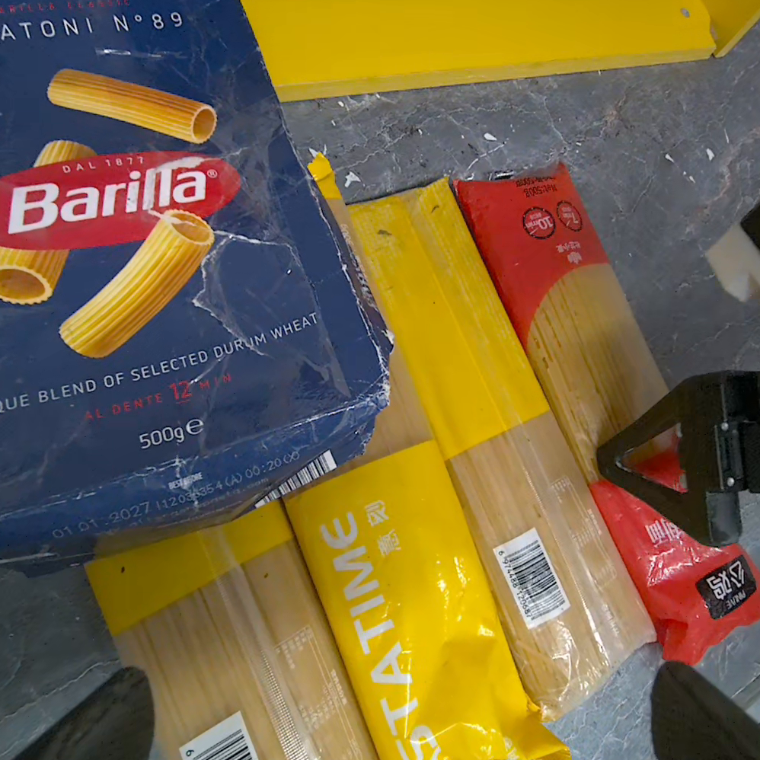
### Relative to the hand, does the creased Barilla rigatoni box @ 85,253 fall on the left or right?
Left.

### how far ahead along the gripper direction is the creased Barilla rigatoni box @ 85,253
4.6 inches.

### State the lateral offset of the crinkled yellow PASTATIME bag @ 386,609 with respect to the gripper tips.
Left: 0.2 inches.

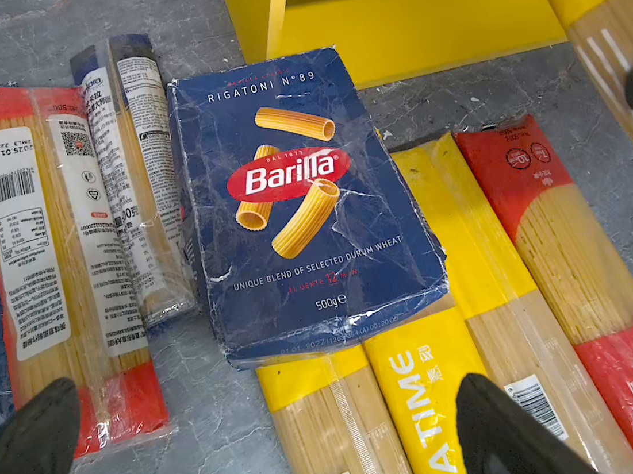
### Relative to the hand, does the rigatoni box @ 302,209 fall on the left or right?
Right.

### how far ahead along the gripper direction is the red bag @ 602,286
7.0 inches.

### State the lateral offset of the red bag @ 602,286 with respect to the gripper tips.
Right: 10.7 inches.

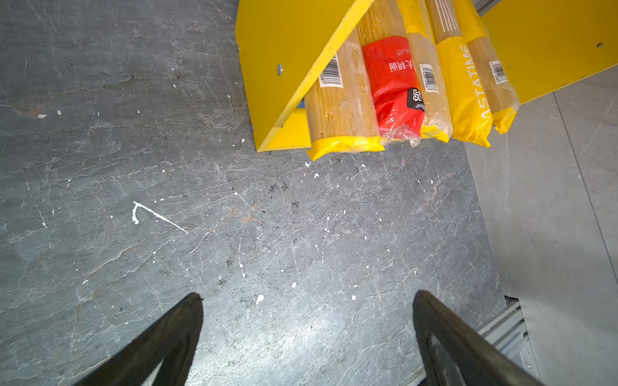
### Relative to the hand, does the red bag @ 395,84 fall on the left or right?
Right.

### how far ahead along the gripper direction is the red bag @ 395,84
7.5 inches.

